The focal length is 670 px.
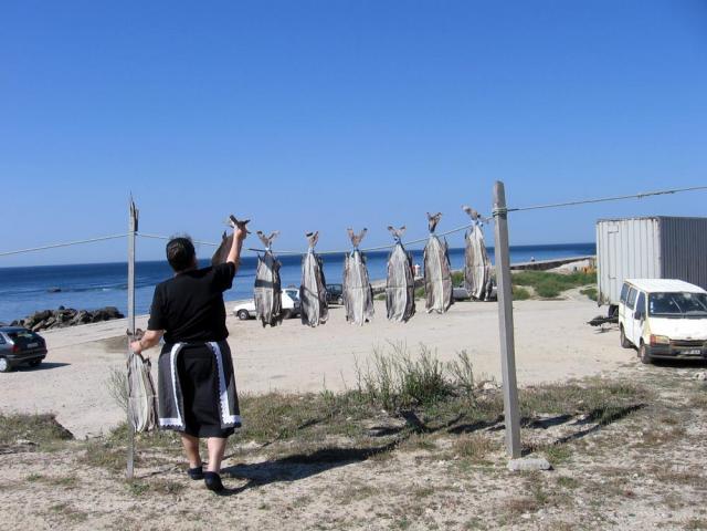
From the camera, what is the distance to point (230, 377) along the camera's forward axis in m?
5.85

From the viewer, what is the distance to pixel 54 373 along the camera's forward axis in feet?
68.1

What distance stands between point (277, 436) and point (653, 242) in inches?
630

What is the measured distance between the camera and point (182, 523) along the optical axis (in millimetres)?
5262

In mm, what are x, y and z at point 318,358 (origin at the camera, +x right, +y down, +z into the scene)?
(-1034, 2773, 19766)

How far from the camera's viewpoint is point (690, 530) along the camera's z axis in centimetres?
491

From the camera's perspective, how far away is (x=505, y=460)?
669 cm

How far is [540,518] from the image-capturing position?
520cm

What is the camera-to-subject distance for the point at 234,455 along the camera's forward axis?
24.0ft

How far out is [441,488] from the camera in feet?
19.4

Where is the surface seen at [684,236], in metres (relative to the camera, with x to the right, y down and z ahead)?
(10.48, -0.93, 21.08)

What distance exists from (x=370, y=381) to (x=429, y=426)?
1.89 meters

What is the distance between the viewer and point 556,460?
667 cm

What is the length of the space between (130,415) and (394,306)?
3.70m

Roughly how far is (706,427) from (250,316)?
2828cm

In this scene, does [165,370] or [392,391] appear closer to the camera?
[165,370]

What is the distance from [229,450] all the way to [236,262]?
104 inches

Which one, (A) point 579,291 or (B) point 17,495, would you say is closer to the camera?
(B) point 17,495

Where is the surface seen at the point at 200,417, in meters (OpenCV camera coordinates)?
(-1.35, 1.34, 5.86)

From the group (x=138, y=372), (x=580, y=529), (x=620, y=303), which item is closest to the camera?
(x=580, y=529)

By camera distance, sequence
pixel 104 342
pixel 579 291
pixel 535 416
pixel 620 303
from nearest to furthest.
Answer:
pixel 535 416 < pixel 620 303 < pixel 104 342 < pixel 579 291

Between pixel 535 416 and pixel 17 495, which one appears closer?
pixel 17 495

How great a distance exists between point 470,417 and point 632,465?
241 centimetres
